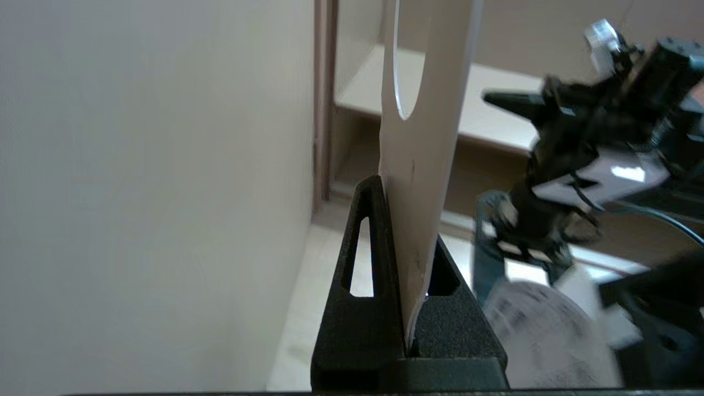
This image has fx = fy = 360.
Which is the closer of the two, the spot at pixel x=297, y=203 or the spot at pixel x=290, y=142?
spot at pixel x=290, y=142
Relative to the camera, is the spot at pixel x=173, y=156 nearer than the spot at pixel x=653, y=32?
Yes
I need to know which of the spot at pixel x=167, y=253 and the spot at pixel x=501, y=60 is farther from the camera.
spot at pixel x=501, y=60
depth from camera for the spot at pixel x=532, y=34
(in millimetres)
1257
